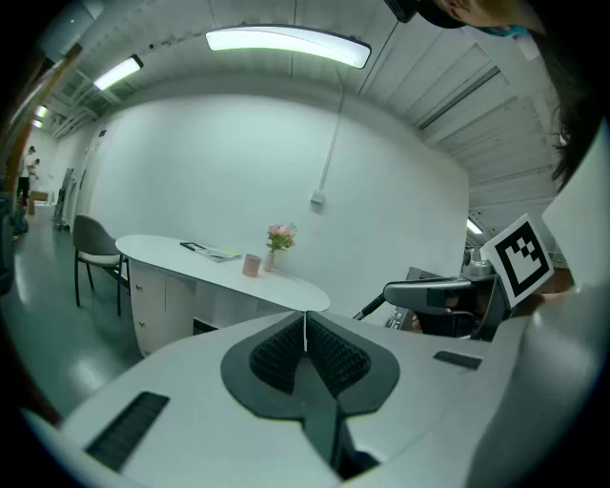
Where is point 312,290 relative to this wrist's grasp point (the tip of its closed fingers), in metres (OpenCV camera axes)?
(0.033, 0.219, 0.702)

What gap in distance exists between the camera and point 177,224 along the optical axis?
960mm

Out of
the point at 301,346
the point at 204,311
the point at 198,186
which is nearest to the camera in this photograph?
the point at 301,346

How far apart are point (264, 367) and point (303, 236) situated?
1.05 m

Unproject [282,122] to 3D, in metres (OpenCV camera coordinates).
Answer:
(-0.195, -1.057, 1.031)

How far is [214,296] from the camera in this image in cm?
105.4

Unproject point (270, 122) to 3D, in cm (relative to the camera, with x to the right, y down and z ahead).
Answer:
(-30.2, -105.3, 101.6)

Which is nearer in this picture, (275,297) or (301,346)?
(301,346)

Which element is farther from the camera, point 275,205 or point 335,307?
point 335,307

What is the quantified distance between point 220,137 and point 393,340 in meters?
1.53

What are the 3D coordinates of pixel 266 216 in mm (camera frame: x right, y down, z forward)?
(-293, -202, 1061)

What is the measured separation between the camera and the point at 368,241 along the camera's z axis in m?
1.19

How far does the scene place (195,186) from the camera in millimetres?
966

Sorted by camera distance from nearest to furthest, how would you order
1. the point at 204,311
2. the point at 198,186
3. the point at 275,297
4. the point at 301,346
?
the point at 301,346 → the point at 275,297 → the point at 198,186 → the point at 204,311

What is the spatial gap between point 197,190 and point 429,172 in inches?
94.97

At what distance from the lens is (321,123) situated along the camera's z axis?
1.08m

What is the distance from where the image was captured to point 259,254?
3.497 feet

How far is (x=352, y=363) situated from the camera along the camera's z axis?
0.06 metres

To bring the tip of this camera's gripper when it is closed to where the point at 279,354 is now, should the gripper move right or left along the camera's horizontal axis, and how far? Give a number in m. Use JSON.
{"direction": "left", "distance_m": 0.023}

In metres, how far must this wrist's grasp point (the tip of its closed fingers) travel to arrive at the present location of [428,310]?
0.13

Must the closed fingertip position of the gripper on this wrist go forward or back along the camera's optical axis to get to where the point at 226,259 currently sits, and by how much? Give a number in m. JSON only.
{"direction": "forward", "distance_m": 0.712}

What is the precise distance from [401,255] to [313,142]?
1330mm

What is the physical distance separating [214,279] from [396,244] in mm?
1433

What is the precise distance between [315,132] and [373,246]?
1132 mm

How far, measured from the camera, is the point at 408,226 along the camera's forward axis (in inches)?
49.42

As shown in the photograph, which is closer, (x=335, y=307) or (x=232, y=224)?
(x=232, y=224)

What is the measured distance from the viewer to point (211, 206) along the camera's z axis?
996 mm
